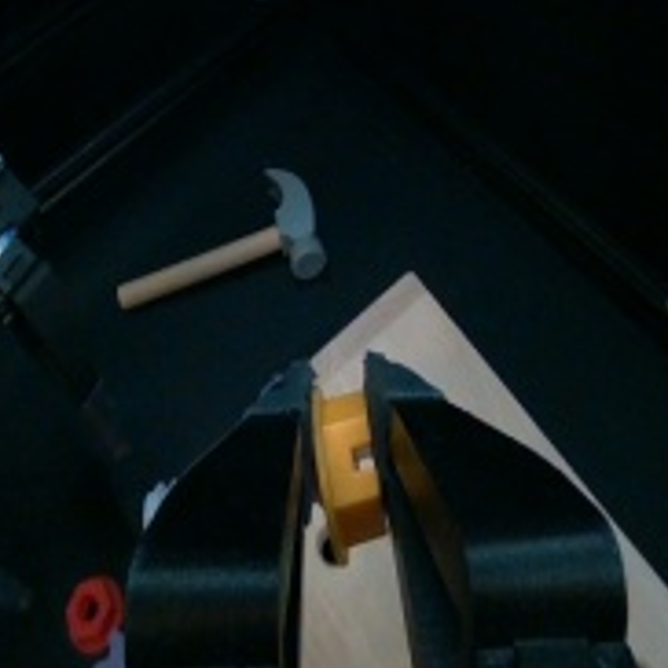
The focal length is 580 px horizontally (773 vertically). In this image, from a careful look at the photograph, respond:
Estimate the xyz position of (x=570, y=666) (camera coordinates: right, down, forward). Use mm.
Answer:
(29, 31, 72)

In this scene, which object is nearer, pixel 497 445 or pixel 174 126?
pixel 497 445

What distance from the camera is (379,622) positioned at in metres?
0.23

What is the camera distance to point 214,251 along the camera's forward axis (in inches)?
17.14

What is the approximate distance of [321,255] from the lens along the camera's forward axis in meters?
0.42

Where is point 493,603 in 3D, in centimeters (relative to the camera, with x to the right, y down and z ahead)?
(2.0, 2.5, 7.2)

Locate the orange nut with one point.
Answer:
(343,475)

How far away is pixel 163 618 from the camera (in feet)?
0.23

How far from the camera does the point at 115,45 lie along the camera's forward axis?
1.857 feet

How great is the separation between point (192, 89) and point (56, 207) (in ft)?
0.48

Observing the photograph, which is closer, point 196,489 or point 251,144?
point 196,489

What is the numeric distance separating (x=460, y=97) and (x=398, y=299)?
0.24 meters

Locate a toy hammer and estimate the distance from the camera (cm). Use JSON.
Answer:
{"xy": [229, 258], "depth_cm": 43.3}

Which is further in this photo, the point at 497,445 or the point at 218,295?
the point at 218,295

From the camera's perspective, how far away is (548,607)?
7.3 cm

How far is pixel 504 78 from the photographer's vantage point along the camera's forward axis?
41.9 cm

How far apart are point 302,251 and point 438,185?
124mm

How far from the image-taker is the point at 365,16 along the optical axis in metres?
0.51

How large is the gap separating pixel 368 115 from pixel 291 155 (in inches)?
2.92
